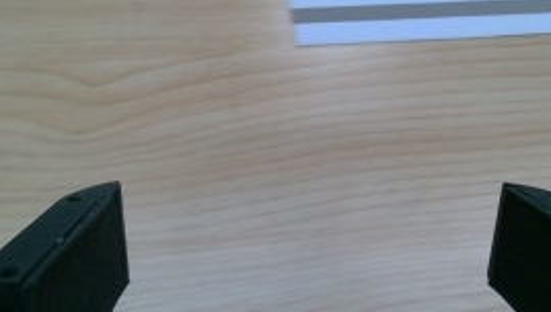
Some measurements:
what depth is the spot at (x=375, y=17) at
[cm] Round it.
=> 21 centimeters
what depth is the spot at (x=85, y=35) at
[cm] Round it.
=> 20 centimeters
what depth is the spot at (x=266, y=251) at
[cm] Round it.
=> 15 centimeters
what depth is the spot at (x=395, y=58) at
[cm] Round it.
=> 19 centimeters
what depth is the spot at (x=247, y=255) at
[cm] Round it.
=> 15 centimeters
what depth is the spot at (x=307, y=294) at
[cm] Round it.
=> 14 centimeters
